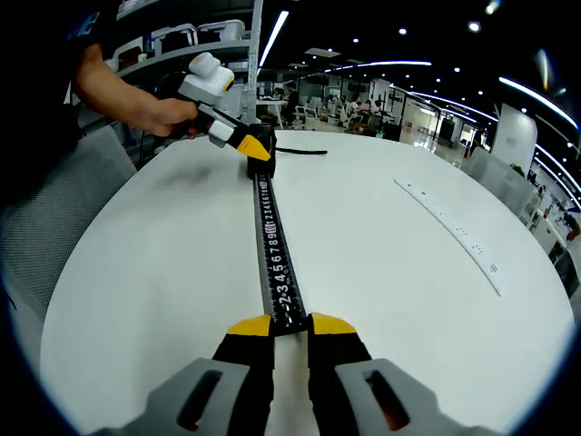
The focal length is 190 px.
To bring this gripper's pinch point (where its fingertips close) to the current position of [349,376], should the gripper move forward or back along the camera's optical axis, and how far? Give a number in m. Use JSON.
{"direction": "back", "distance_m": 0.076}

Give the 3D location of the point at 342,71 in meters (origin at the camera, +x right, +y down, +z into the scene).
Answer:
(1.545, -4.878, 4.494)

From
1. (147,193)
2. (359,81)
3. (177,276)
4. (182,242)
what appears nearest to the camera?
(177,276)

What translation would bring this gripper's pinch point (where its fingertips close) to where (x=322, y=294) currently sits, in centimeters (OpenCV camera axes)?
(2.0, -0.5, 2.3)

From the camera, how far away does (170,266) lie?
156 millimetres

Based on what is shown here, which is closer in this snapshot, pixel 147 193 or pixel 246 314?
pixel 246 314

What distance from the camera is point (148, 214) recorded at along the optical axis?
0.706 feet

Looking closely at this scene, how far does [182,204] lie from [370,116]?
528.0cm

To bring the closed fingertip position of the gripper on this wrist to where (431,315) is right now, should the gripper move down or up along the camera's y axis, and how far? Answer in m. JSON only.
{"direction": "down", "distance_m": 0.021}

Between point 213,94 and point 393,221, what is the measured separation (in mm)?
308

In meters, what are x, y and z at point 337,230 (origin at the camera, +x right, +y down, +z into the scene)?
(0.049, 0.006, 0.215)

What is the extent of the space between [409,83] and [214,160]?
665.4 centimetres

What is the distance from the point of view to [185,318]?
119 mm

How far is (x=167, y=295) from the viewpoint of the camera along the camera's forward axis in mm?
132

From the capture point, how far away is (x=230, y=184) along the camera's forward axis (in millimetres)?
288

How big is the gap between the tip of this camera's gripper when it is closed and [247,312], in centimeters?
4.0

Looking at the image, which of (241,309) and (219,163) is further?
(219,163)

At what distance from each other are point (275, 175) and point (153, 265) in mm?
234

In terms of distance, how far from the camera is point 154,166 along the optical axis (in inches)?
14.34

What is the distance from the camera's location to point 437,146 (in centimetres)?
393.6

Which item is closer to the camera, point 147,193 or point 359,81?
point 147,193

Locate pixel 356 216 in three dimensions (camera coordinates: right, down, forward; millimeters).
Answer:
(80, -11, 239)

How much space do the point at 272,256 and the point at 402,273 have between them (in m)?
0.13

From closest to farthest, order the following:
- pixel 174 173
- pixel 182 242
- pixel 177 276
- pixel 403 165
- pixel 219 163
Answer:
pixel 177 276
pixel 182 242
pixel 174 173
pixel 219 163
pixel 403 165

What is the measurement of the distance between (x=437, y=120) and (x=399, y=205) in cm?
657.7

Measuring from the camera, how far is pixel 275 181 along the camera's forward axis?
30.2 centimetres

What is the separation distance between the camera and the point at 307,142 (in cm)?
52.1
